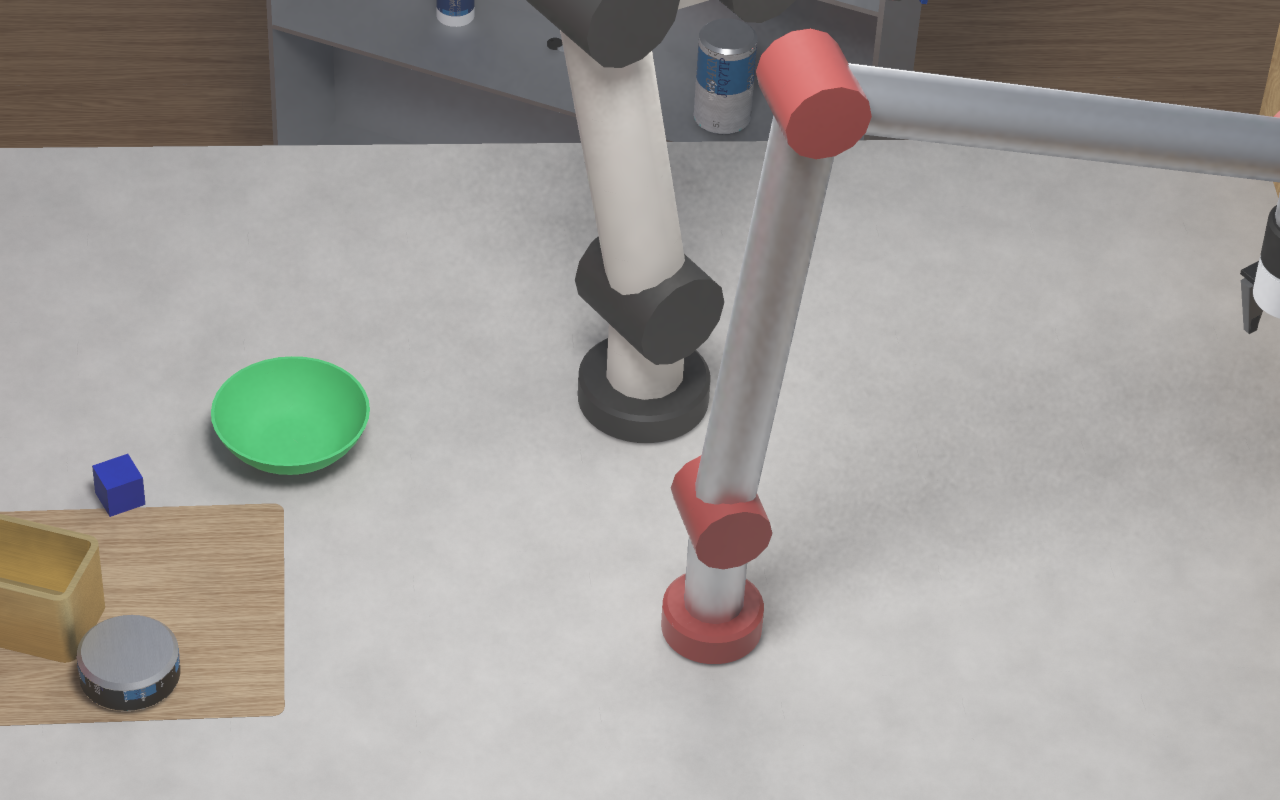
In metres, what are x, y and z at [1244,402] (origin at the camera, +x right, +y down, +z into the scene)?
(0.570, 0.002, 3.004)

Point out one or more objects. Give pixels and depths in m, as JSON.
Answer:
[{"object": "block", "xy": [118, 485], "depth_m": 2.815}, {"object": "bowl", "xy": [290, 414], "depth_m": 2.933}]

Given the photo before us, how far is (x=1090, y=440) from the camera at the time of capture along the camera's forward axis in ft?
9.705

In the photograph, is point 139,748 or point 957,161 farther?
point 957,161

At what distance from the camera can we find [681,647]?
2.732 meters

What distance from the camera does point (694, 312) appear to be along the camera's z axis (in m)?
2.852

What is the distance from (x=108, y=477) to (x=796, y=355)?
0.662 meters

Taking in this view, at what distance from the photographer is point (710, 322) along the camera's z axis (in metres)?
2.876

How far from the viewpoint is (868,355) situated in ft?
9.941

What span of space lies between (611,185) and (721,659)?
0.417 metres

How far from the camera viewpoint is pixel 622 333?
285.9 cm

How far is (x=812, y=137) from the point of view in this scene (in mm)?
2357

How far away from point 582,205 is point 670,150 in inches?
4.99

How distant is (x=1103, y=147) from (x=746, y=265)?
0.953ft

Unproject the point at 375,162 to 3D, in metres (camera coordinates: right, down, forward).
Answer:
(-0.266, -0.239, 3.208)

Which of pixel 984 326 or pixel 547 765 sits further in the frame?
pixel 984 326

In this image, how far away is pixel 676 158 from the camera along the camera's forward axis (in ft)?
10.603

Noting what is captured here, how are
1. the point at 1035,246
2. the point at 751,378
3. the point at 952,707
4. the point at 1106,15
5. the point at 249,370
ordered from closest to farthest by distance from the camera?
the point at 751,378 → the point at 952,707 → the point at 249,370 → the point at 1035,246 → the point at 1106,15
